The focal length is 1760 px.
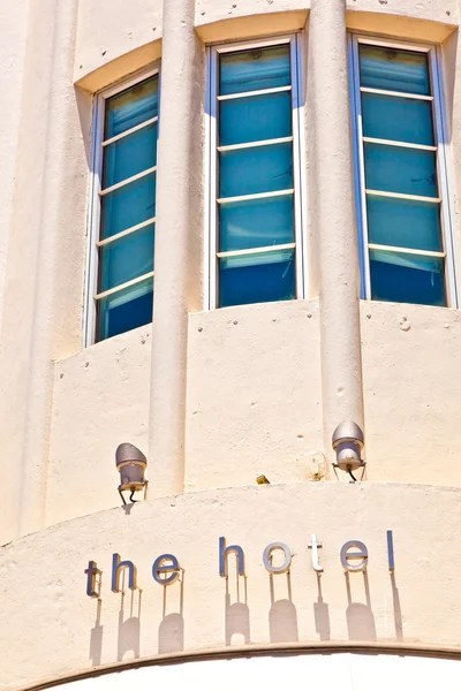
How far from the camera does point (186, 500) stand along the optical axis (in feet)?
38.6

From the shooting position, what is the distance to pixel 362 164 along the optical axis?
1366cm

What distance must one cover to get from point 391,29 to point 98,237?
9.50ft

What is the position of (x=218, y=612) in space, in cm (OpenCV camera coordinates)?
(-8, 171, 1130)

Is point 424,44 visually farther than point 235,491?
Yes

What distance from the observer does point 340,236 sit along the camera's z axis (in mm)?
12906

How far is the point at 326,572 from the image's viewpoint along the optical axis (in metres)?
11.2

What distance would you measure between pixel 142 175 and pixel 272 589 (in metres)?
4.19

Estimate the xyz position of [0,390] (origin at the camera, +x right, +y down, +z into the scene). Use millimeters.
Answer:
(-1842, 365, 14133)

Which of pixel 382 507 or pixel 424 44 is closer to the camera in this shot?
pixel 382 507

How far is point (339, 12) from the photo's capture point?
544 inches

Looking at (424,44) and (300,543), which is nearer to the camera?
(300,543)

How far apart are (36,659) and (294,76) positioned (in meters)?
5.08

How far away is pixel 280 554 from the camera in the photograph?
11352mm

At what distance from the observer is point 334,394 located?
1234 cm

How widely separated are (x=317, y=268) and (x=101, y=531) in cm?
256

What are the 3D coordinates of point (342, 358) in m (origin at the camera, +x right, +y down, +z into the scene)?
(0.79, 0.09, 12.45)

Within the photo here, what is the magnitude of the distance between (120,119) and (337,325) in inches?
127

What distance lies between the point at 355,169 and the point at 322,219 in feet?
2.55

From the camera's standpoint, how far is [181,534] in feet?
38.2

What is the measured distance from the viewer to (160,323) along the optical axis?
13000 millimetres
